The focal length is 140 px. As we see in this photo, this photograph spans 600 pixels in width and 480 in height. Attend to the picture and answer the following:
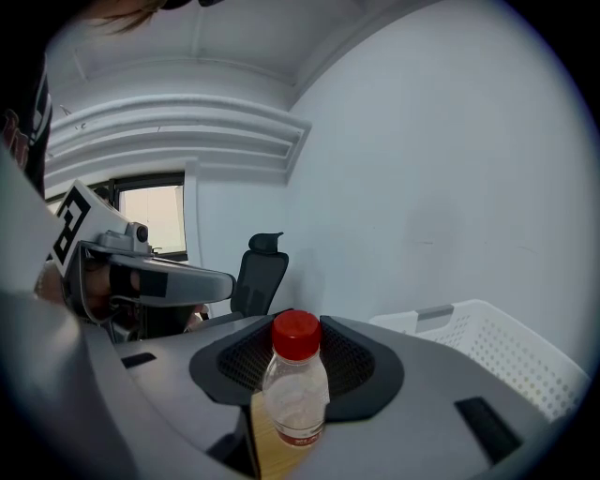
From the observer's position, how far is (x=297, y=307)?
1577 millimetres

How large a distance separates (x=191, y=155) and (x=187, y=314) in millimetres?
1520

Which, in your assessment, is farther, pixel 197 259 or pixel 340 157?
pixel 197 259

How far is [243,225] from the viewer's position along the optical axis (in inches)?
51.87

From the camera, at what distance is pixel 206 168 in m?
1.08

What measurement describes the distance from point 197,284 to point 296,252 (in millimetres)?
1362

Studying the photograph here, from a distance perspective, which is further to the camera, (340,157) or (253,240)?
(253,240)

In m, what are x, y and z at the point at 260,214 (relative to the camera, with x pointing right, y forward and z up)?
(-0.388, 1.395, 0.314)

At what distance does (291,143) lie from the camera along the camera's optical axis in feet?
4.33

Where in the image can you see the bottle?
(295,389)

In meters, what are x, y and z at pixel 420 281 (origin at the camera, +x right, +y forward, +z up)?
(0.579, 0.542, -0.173)

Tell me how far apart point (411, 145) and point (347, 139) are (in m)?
0.43

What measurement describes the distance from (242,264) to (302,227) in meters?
0.63

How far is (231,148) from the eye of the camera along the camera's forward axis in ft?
3.83

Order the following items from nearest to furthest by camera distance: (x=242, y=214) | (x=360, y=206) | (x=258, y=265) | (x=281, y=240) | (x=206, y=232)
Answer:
(x=360, y=206) < (x=258, y=265) < (x=206, y=232) < (x=242, y=214) < (x=281, y=240)

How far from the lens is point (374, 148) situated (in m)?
0.65

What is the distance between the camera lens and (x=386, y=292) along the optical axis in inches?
27.48

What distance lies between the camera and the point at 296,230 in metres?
1.41
